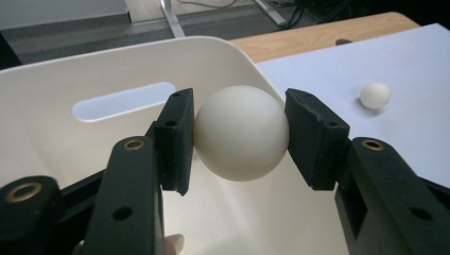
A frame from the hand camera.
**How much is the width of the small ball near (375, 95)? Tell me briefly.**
Maybe 0.039 m.

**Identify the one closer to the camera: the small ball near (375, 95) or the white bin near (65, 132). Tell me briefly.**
The white bin, I think.

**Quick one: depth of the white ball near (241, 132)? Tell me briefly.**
About 0.100 m from the camera.

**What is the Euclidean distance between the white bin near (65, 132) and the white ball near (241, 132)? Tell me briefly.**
Straight line: 0.162 m.

